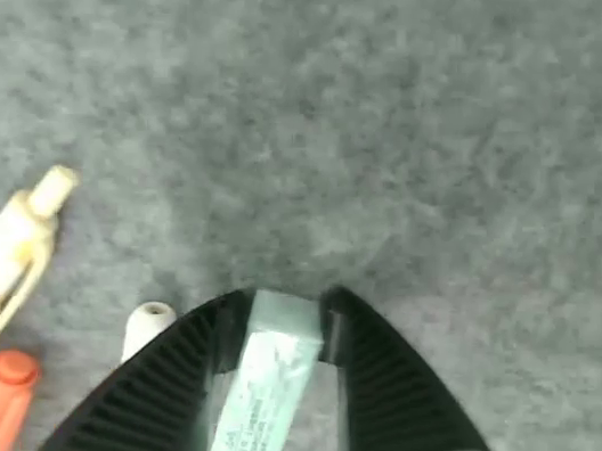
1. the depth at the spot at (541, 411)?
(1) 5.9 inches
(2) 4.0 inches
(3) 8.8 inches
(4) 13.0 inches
(1) 5.9 inches
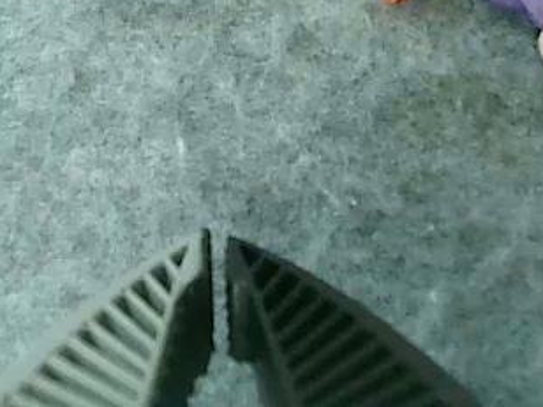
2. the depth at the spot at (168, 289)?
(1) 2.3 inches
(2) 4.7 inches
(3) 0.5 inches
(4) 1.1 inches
(2) 4.7 inches
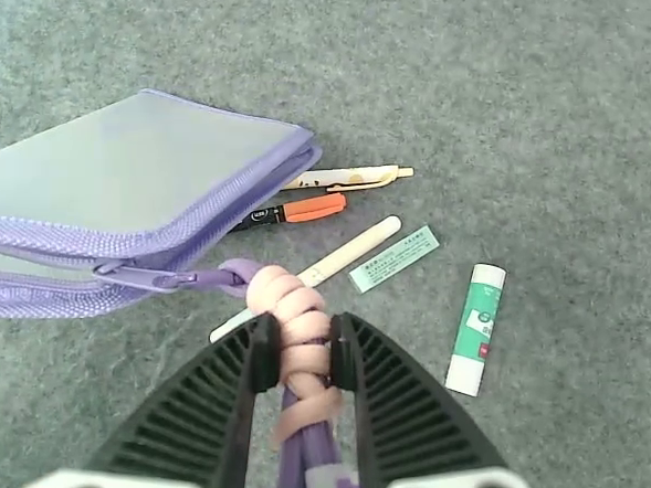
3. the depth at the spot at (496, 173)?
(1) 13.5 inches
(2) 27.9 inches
(1) 13.5 inches
